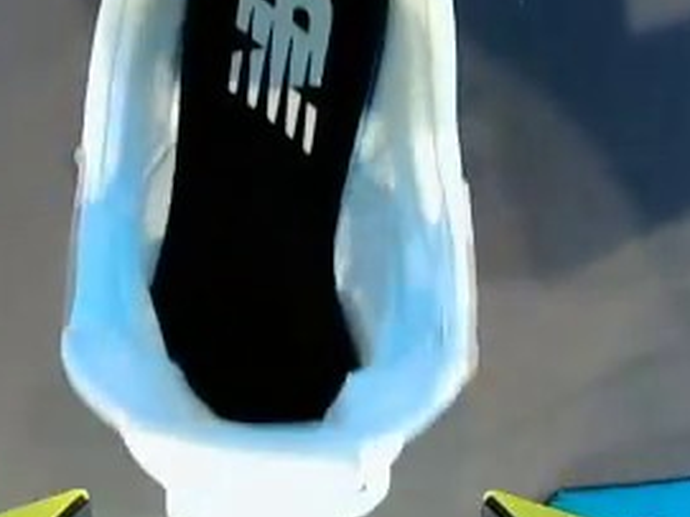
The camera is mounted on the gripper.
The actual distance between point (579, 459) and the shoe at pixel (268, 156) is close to 253 mm.
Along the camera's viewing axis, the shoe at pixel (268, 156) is 165 mm out.
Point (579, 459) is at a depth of 285 mm.
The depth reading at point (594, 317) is 246 mm.
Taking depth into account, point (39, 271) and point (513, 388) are 236 mm apart.
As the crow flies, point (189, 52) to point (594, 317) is 215 mm.
